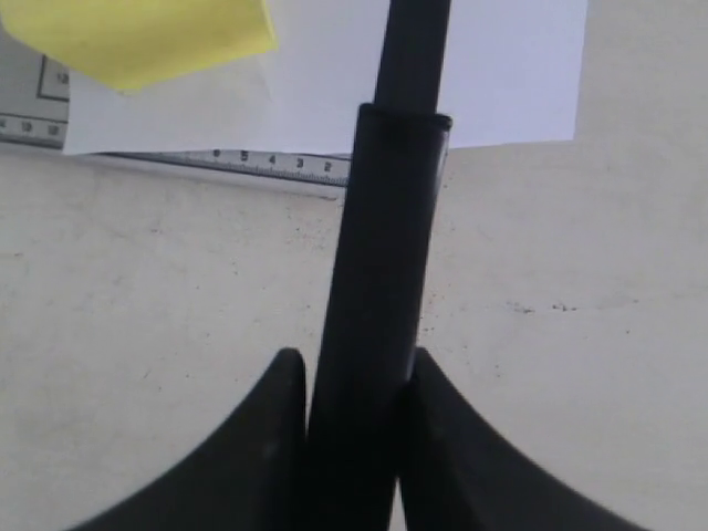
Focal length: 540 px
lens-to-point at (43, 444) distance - 23.6 cm
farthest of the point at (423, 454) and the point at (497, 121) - the point at (497, 121)
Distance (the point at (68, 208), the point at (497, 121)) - 18.5 cm
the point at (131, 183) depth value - 23.4 cm
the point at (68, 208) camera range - 23.6 cm
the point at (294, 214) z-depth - 22.9 cm
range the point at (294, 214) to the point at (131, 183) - 7.2 cm
